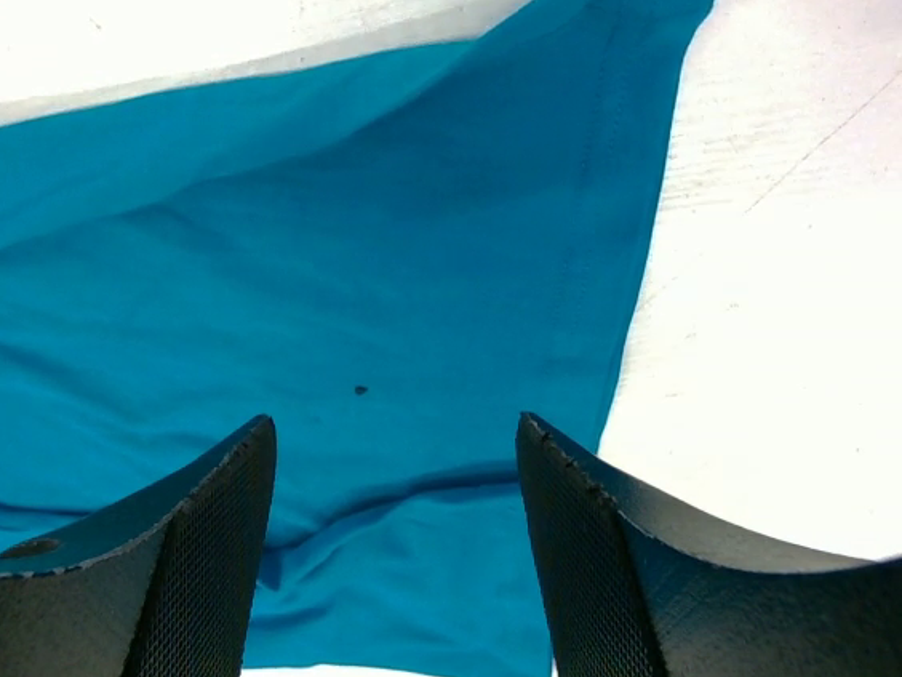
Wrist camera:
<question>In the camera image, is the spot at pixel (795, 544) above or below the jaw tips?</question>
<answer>In the camera image, the spot at pixel (795, 544) is below the jaw tips.</answer>
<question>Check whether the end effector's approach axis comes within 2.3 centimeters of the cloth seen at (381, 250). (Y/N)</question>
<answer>Y.</answer>
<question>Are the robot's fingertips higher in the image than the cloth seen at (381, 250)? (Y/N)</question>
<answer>N.</answer>
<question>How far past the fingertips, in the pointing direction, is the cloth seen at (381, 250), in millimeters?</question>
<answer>Around 68 millimeters forward.</answer>
